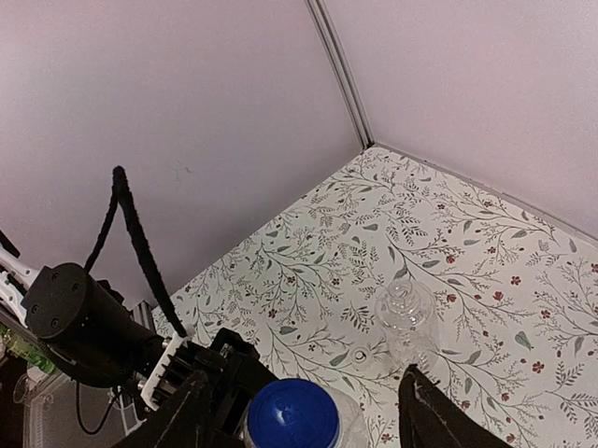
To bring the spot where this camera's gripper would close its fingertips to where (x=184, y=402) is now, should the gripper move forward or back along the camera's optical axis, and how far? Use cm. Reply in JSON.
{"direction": "back", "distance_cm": 2.2}

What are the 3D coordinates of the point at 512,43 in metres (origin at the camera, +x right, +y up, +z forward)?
(0.304, 0.256, 0.336)

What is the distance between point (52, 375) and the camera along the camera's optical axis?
64.0 cm

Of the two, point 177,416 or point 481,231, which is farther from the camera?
point 481,231

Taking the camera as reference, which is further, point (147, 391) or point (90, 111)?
point (90, 111)

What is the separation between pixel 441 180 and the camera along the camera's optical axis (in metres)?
0.621

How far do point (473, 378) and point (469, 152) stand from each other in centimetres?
42.4

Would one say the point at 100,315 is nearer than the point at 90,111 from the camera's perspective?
Yes

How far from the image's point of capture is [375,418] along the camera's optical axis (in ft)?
1.177

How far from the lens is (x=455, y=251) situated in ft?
1.612

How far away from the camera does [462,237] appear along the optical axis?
1.654 feet

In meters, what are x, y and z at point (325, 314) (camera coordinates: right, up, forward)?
(0.042, -0.151, 0.512)

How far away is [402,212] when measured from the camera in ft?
1.983

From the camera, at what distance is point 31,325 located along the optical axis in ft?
0.469

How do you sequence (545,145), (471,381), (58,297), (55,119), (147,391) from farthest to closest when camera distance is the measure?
(55,119) > (545,145) > (471,381) > (58,297) > (147,391)

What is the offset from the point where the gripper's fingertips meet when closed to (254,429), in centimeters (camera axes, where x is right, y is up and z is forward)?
(-1.6, -1.3, -0.9)

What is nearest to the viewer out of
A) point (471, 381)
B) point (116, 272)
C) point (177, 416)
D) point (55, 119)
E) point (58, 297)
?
point (177, 416)

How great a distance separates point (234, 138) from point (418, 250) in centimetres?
45.1

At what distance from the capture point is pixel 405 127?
2.289 ft

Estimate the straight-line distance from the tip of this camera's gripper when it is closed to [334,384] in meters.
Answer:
0.373

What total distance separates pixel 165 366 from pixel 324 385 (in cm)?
35.1

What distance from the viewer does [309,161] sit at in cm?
81.0

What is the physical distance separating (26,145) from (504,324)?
0.879 m

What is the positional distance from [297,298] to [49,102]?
0.610m

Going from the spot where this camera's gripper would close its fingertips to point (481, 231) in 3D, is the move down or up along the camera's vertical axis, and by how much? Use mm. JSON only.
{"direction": "up", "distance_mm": 37}

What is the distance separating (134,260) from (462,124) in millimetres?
769

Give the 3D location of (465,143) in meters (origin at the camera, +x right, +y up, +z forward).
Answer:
(0.325, 0.156, 0.557)
